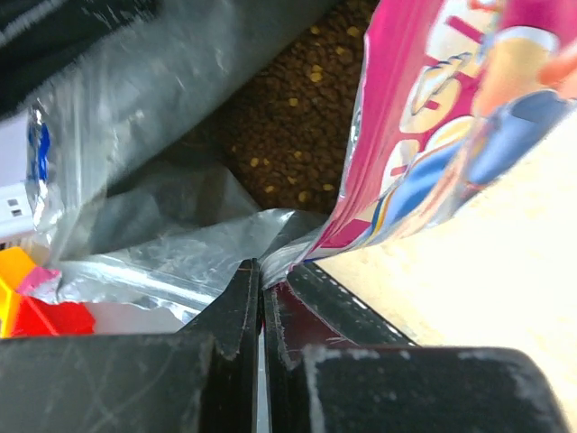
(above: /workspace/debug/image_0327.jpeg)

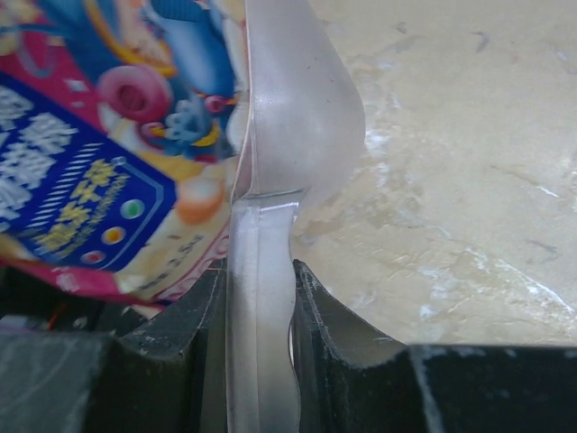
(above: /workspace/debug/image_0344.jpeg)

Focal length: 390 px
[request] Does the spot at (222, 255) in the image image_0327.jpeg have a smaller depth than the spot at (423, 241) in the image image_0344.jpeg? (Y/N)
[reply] Y
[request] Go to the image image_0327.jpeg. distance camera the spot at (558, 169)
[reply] 335 millimetres
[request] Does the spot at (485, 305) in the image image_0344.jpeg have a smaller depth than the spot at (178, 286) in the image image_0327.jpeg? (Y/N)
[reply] N
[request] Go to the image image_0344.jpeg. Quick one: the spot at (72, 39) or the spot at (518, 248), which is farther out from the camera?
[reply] the spot at (518, 248)
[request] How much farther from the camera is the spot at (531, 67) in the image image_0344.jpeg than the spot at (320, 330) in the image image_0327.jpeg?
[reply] 207 millimetres
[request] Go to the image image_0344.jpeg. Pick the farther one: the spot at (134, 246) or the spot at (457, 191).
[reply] the spot at (457, 191)
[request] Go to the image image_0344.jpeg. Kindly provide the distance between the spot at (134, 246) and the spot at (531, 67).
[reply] 304 millimetres
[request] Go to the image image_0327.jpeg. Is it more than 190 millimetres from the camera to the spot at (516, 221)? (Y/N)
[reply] Y
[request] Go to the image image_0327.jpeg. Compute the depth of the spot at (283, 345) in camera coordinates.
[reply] 74 millimetres
